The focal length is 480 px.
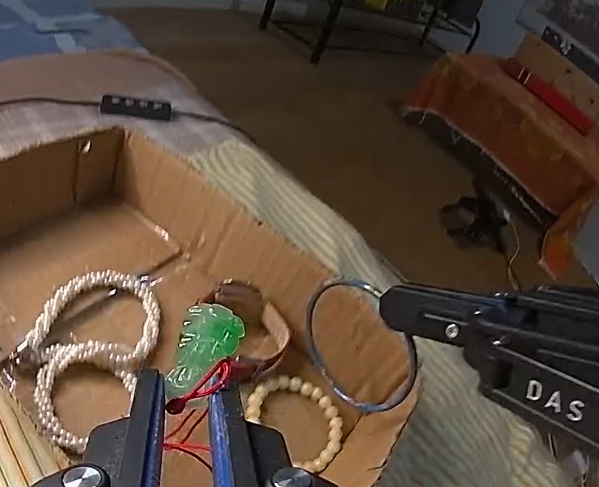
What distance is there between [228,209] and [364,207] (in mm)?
877

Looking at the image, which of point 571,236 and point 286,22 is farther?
point 286,22

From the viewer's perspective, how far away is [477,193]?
1.190m

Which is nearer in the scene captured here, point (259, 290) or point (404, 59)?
point (259, 290)

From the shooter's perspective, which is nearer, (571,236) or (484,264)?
(484,264)

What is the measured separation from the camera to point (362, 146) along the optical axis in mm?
1387

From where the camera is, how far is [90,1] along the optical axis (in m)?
1.512

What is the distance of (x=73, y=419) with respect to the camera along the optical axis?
0.213 metres

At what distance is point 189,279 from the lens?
0.312 meters

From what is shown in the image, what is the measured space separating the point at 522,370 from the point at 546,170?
1.477 meters

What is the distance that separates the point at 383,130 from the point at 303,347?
1336 millimetres

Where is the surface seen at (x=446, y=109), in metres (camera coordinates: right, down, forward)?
(0.517, -0.448, 1.553)

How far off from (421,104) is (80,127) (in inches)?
55.63

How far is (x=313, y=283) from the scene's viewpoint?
28.6 cm

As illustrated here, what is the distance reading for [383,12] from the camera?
196.0 centimetres

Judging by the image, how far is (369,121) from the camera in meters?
1.543

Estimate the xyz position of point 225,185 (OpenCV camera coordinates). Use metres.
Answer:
(-0.061, -0.049, 0.400)
